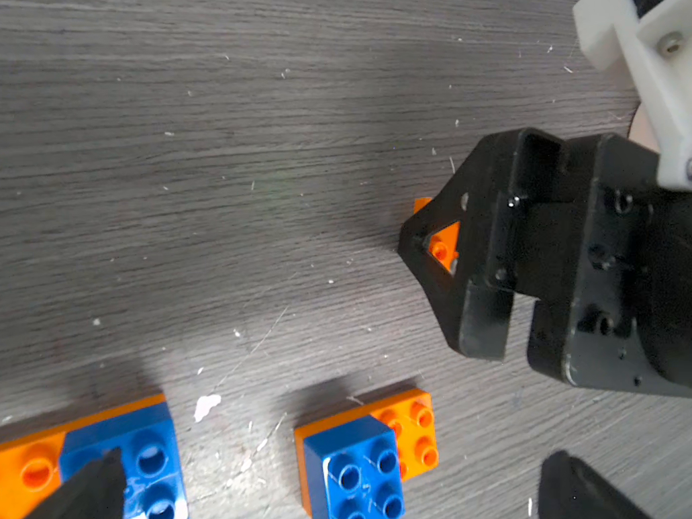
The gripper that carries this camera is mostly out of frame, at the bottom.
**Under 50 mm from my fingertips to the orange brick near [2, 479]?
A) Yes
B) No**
B

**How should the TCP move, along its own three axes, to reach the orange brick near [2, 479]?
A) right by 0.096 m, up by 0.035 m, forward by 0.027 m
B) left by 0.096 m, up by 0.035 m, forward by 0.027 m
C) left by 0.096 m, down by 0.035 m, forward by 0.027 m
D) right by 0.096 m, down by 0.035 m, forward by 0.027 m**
C

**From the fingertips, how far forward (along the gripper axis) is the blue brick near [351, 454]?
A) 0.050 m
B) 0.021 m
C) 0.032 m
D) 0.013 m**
A

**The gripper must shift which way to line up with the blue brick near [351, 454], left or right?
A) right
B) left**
A

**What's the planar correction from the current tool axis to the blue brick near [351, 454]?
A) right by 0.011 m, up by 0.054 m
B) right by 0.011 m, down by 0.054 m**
B

